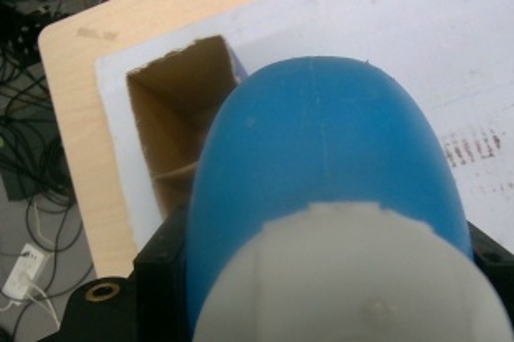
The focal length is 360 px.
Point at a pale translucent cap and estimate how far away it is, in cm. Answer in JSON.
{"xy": [352, 309], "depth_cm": 5.9}
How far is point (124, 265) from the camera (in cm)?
52.5
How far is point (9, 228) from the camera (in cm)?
130.0
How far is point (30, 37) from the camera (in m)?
1.25
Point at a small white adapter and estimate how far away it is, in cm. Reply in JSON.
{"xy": [32, 260], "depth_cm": 127.4}
